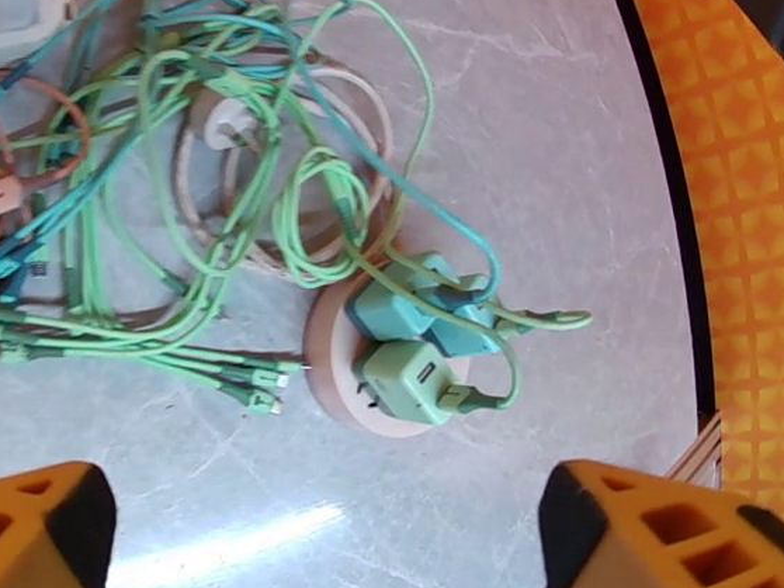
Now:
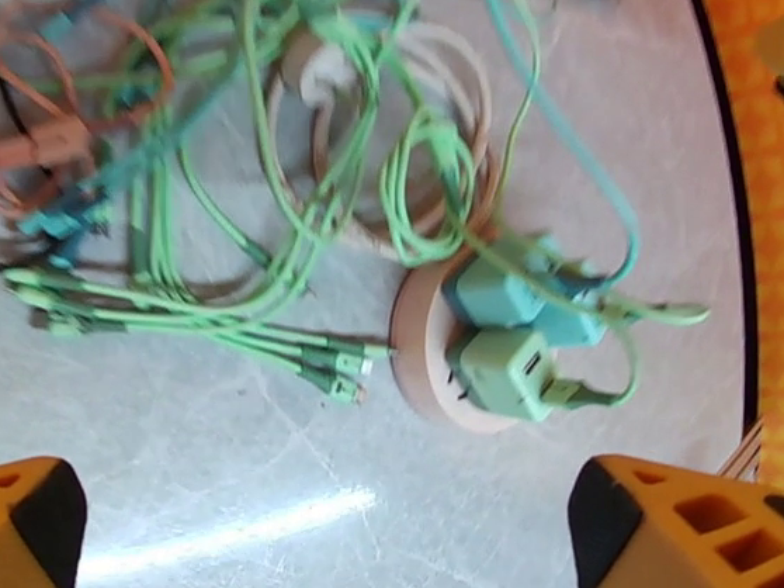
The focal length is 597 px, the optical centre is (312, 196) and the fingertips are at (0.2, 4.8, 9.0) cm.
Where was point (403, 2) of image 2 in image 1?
[295, 53]
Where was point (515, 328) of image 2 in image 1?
[409, 341]
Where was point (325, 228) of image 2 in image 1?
[234, 259]
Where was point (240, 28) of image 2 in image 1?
[139, 95]
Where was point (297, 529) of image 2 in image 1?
[230, 529]
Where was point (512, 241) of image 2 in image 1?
[401, 263]
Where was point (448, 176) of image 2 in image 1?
[343, 206]
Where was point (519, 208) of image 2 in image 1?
[428, 229]
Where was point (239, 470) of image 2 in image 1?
[173, 476]
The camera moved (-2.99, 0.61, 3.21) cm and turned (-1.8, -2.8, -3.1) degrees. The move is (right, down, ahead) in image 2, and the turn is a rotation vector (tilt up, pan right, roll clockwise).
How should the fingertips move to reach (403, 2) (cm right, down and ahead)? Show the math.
Match in image 1: (295, 53)
Lens distortion: too large to triangulate
Estimated depth ≈ 29.4 cm
Right of the camera ≈ 4.8 cm
Down from the camera ≈ -10.1 cm
Offset = (right, down, depth) - fingertips = (4.8, -10.1, 29.4) - (0.2, 4.8, 9.0) = (4.6, -14.9, 20.4) cm
Between the fingers? no
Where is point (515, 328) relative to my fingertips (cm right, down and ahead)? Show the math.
Match in image 1: (409, 341)
Lens distortion: too large to triangulate
Estimated depth ≈ 25.4 cm
Right of the camera ≈ 9.2 cm
Down from the camera ≈ 6.0 cm
Offset = (right, down, depth) - fingertips = (9.2, 6.0, 25.4) - (0.2, 4.8, 9.0) = (9.0, 1.2, 16.4) cm
Between the fingers? no
